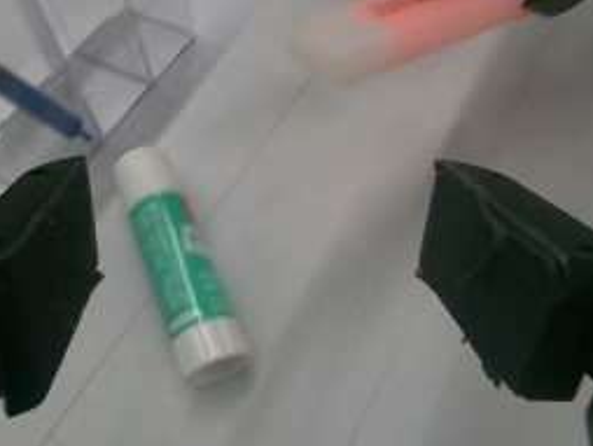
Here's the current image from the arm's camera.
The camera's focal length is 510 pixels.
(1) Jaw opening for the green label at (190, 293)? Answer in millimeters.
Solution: 23
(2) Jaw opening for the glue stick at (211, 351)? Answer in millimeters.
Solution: 22
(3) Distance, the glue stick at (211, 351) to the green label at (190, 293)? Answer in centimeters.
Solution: 2.2
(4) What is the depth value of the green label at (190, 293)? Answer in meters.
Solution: 0.178
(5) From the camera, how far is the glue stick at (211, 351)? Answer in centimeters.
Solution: 16.8
